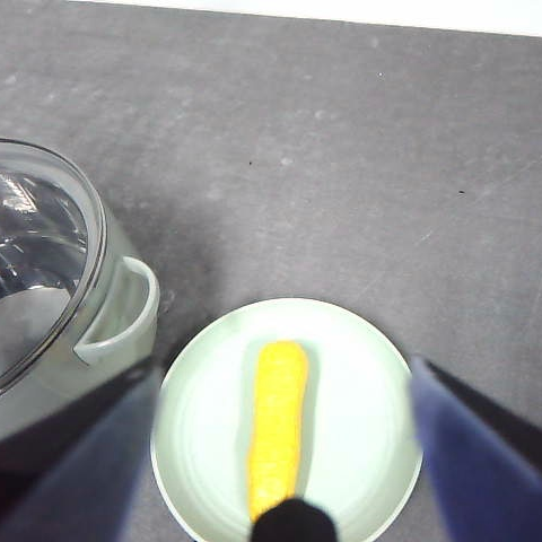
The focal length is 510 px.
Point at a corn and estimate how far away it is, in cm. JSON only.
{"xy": [282, 366], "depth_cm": 38.1}
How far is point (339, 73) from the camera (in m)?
0.642
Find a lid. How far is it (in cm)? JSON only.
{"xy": [9, 219], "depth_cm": 43.1}
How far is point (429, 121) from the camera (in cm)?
57.9
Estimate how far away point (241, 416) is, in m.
0.400
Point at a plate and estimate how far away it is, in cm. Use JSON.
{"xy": [360, 451], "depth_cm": 37.9}
